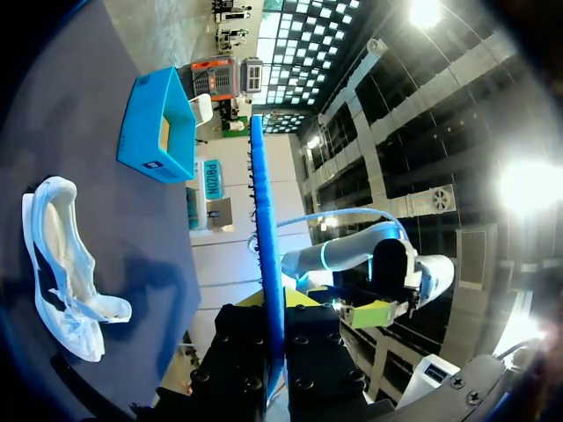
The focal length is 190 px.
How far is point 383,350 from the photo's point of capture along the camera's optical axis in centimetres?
400.4

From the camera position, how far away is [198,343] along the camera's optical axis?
1886 millimetres

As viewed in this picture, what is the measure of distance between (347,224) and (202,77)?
567.7cm

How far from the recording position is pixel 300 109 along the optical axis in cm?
718.0

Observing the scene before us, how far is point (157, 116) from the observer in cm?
35.2

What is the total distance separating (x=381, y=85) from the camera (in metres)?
3.670

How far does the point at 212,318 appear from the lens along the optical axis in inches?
78.70

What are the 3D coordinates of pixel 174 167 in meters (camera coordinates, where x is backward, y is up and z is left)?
(-0.514, 0.153, 0.337)

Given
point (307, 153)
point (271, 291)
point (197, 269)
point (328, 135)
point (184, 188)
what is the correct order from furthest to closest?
1. point (307, 153)
2. point (328, 135)
3. point (197, 269)
4. point (184, 188)
5. point (271, 291)

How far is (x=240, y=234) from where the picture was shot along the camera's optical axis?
7.633 ft

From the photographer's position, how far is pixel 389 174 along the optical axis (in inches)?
167.61

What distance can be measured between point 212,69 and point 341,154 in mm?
4899

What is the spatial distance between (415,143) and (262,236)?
4.894m

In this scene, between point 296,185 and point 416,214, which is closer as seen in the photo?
point 296,185

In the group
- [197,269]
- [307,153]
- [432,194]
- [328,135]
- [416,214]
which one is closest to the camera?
[197,269]

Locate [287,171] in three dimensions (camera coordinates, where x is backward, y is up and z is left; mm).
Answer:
(-2680, 638, -109)

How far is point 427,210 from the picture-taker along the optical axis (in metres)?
3.221

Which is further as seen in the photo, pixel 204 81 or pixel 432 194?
pixel 432 194

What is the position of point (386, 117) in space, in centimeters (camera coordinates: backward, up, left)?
(-385.3, 260.9, -284.1)

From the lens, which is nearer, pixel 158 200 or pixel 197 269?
pixel 158 200

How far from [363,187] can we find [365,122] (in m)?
2.014

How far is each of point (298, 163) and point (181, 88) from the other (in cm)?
744.8

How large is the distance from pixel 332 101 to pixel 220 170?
5.946 m
